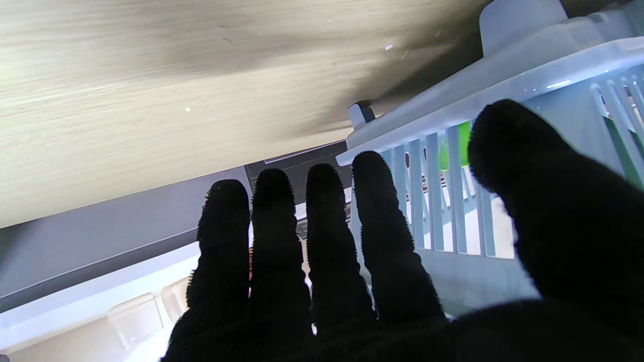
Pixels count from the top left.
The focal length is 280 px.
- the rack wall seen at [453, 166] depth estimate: 0.198 meters
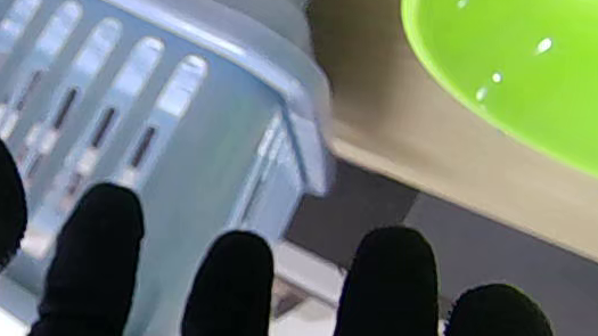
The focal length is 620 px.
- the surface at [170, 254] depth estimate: 0.234 meters
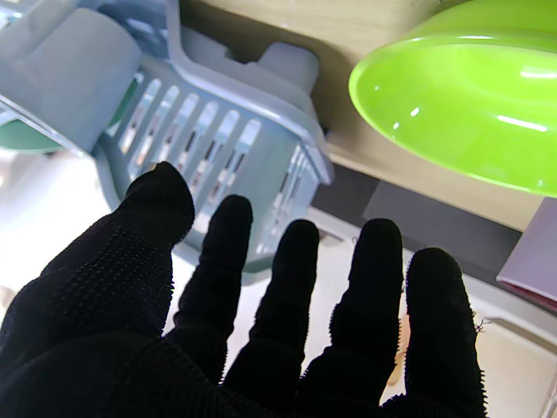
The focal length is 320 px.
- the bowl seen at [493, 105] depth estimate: 0.205 meters
